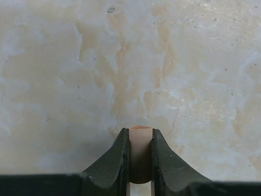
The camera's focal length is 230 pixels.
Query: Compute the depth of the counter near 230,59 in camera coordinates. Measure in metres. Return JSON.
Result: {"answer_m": 0.163}
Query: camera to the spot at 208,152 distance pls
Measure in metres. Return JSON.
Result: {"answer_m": 0.168}
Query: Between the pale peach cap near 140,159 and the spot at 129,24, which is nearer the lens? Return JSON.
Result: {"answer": "pale peach cap near 140,159"}
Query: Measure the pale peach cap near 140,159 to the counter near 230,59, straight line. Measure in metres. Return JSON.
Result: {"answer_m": 0.101}
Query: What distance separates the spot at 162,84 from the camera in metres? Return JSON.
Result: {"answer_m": 0.166}
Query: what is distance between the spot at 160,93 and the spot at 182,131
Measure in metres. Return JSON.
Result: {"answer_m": 0.033}
